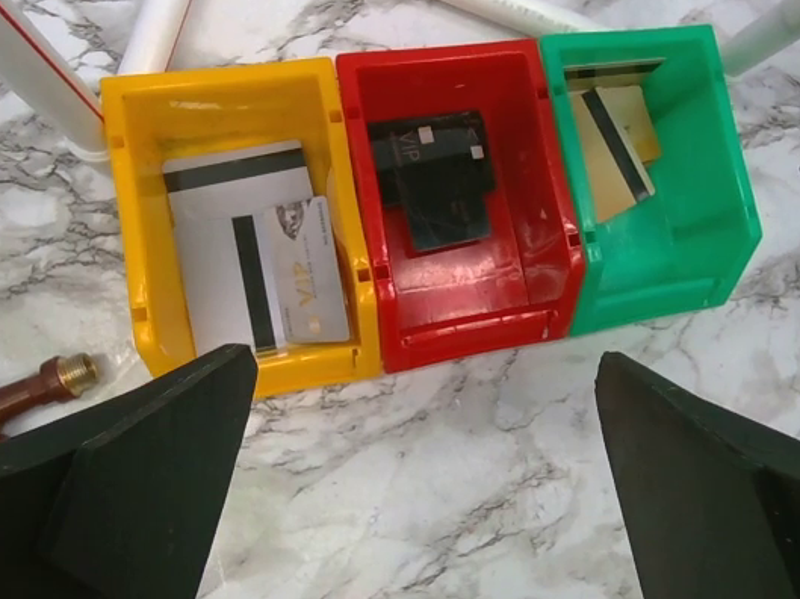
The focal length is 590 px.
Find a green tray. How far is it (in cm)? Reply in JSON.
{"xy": [673, 254], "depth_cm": 43.4}
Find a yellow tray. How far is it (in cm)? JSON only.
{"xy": [209, 111], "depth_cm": 33.0}
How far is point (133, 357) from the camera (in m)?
0.361
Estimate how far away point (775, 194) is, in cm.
46.5
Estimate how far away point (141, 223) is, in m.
0.292
